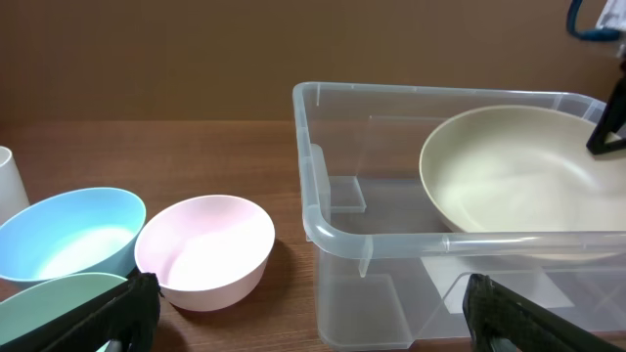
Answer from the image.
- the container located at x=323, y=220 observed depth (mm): 175
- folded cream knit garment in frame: no
